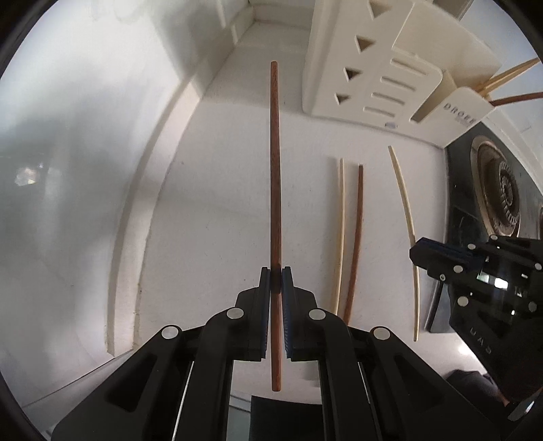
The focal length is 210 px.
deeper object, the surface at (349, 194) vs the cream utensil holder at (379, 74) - the surface at (349, 194)
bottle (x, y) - no bottle in this image
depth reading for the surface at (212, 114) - 208 mm
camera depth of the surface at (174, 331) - 64 mm
